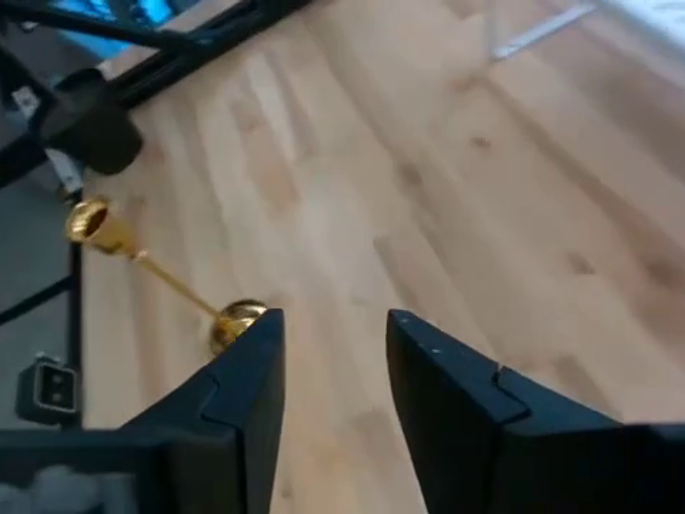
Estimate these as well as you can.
The depth at pixel 388,100 is 496 mm.
The distance from pixel 675,156 to pixel 388,100 is 256 mm.
Pixel 675,156 sits 367 mm from the camera.
Depth comparison of pixel 87,63 and pixel 388,46: the farther is pixel 87,63.
